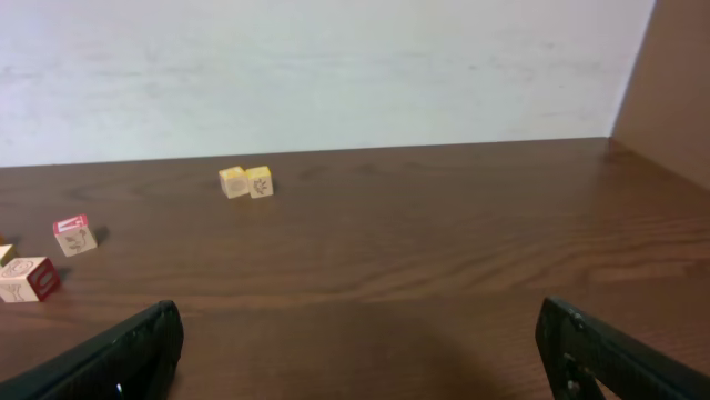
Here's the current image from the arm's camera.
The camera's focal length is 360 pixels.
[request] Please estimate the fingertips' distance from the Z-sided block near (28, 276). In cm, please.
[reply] 36.3
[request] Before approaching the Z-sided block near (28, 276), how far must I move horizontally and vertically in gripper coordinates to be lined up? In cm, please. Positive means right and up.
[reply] [-28.8, -12.2]
